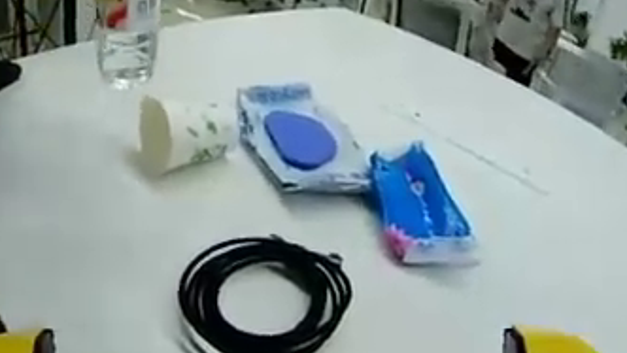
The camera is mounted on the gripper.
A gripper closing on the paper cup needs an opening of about 5.8 centimeters.
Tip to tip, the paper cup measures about 9.5 centimeters.
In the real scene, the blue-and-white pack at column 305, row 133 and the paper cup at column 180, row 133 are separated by 16.5 centimeters, point to point.
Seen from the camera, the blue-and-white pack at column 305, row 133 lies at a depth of 46.6 centimeters.
